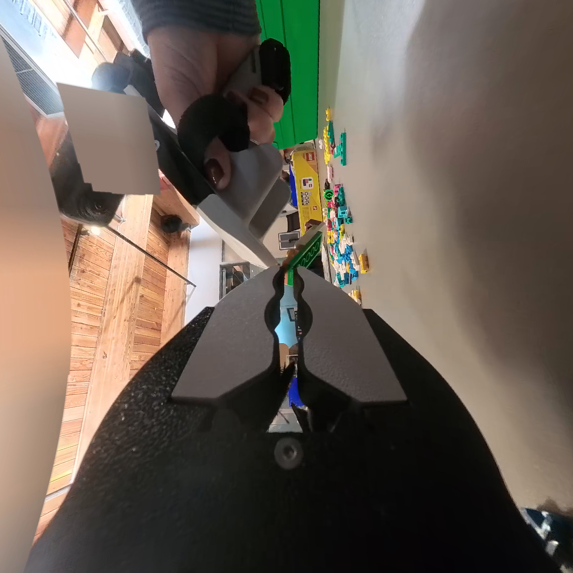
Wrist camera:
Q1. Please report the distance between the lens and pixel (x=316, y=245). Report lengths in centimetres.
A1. Roughly 16.7 centimetres from the viewpoint.

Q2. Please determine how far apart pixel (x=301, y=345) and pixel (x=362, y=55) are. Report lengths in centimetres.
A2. The distance is about 21.5 centimetres.

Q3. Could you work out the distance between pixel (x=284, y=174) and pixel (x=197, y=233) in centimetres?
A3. 397.8 centimetres

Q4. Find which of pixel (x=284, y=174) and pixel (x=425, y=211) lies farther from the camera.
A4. Pixel (x=284, y=174) is farther.

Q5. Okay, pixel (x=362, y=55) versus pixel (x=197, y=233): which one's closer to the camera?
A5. Pixel (x=362, y=55) is nearer.

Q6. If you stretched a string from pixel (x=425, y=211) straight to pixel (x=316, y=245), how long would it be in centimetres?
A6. roughly 7.2 centimetres

